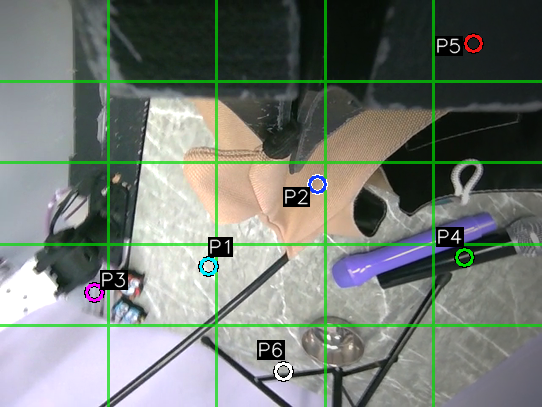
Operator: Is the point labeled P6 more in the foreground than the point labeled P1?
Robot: nope
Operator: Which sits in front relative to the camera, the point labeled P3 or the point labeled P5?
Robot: point labeled P5
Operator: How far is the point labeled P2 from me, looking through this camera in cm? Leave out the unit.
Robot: 18.4
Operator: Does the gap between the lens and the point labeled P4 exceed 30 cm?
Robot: yep
